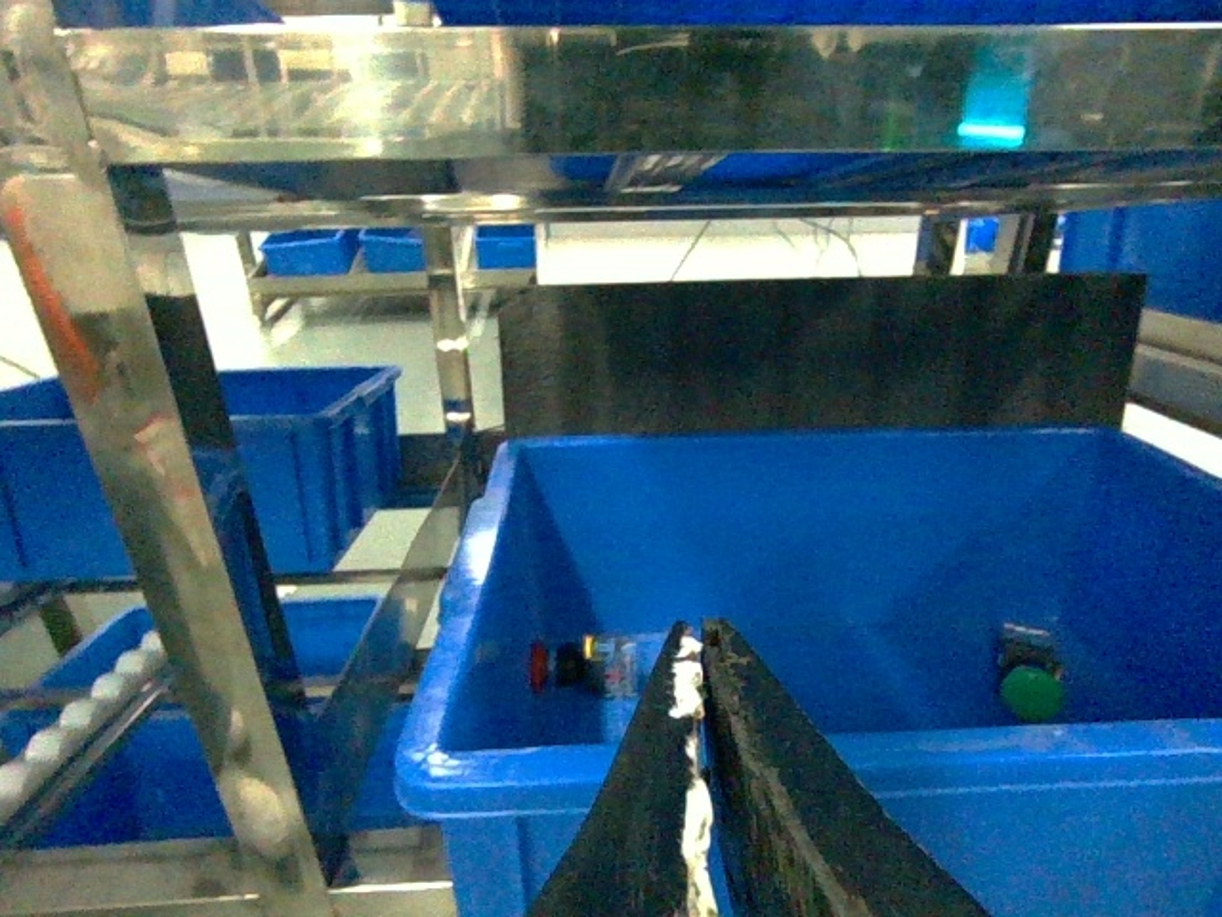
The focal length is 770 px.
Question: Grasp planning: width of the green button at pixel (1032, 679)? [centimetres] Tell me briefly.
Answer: Approximately 3.9 cm.

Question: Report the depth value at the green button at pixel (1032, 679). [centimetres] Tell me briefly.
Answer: About 50.9 cm.

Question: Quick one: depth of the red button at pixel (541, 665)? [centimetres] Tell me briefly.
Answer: Approximately 53.8 cm.

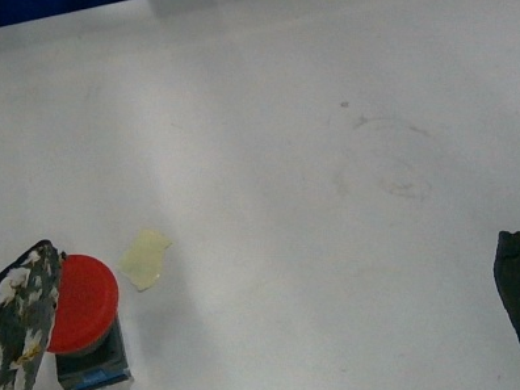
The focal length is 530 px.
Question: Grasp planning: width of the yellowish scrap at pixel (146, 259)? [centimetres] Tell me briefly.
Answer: Approximately 2.3 cm.

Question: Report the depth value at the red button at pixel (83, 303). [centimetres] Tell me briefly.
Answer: About 19.8 cm.

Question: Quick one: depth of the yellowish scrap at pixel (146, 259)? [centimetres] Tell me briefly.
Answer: Approximately 28.9 cm.

